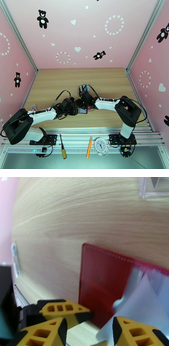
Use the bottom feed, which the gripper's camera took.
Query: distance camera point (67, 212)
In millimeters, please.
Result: Approx. 150 millimeters.
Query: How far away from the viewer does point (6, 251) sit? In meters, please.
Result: Approx. 0.465 meters.
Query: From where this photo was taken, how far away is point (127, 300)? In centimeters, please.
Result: Approx. 10.0 centimeters.
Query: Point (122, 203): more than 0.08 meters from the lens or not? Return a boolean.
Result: True
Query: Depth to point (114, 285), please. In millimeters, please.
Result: Approx. 110 millimeters.
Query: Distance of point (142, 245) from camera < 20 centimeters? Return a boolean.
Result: True
